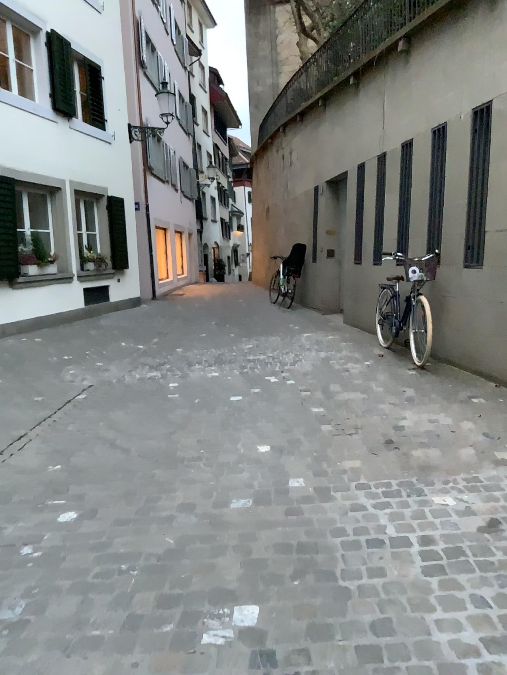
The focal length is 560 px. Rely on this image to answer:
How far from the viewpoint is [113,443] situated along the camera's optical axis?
12.5ft

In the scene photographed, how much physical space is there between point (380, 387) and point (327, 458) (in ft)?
5.00

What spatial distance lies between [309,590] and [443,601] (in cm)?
47

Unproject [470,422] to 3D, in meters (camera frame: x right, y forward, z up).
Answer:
(1.42, 3.68, -0.60)

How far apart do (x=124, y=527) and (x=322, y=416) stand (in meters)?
1.81

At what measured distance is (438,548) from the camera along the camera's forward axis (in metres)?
2.25

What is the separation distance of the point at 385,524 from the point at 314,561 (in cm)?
41

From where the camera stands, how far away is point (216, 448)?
3.58m

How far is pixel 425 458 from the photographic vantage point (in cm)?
314

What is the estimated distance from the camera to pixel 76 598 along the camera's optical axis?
2.11m

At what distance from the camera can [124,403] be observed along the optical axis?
471 cm

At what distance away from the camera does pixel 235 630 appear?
188cm

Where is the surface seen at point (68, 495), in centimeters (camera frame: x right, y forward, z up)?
(-99, 303, -89)

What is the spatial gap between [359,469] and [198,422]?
1.43 m

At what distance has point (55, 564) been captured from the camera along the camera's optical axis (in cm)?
236

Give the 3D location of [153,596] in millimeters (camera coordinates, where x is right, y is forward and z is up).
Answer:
(-369, 2088, -989)

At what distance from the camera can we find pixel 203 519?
2652mm
